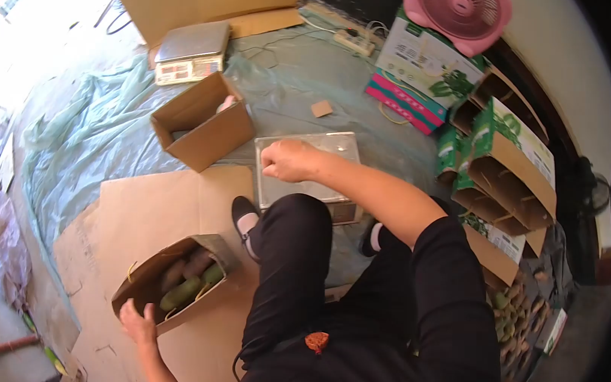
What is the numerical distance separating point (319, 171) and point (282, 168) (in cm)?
6.3

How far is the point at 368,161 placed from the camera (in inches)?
34.17

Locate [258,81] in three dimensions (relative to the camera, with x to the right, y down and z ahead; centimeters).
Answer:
(-18.4, -45.7, 87.6)

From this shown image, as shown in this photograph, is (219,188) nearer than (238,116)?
No

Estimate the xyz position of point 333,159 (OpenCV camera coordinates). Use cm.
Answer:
(3.9, -4.4, 32.4)

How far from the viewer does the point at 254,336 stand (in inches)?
15.68

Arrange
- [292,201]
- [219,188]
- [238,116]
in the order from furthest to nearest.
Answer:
1. [219,188]
2. [238,116]
3. [292,201]

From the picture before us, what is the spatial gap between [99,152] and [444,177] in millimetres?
1534

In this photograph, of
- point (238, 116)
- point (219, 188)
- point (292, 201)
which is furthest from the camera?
point (219, 188)

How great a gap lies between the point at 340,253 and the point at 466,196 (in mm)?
499

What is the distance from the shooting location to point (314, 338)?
0.966 ft

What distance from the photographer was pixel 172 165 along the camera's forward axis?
79.7 centimetres

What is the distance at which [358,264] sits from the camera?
0.77m

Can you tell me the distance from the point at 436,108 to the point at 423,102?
58 millimetres

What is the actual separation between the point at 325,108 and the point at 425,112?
41.1cm

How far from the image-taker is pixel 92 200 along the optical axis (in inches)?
27.74

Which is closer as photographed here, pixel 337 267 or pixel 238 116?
pixel 238 116

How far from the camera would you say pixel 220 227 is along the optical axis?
0.76 metres

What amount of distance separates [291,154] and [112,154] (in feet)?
3.07

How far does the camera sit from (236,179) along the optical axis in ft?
2.59

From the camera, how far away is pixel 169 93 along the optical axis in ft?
2.72

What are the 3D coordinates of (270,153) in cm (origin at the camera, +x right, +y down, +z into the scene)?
(-5.5, -6.0, 36.7)
